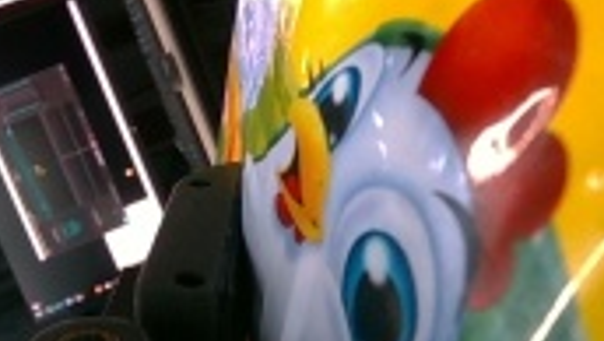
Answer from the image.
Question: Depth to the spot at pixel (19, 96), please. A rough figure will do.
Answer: Maybe 171cm.

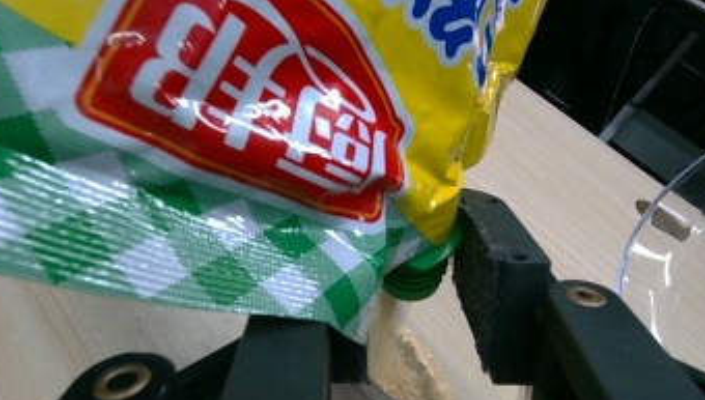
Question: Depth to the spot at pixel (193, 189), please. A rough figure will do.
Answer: Maybe 6cm.

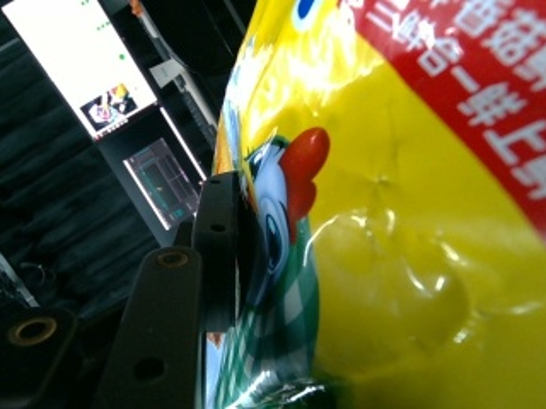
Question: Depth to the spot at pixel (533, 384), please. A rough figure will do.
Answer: Maybe 5cm.

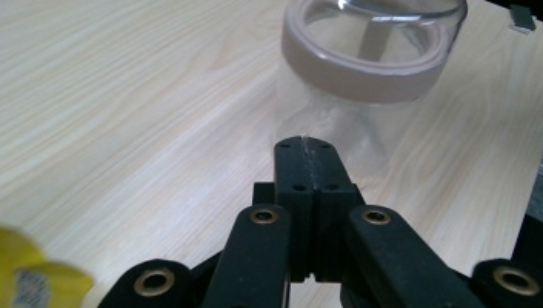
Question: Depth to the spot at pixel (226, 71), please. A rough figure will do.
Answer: Maybe 28cm.

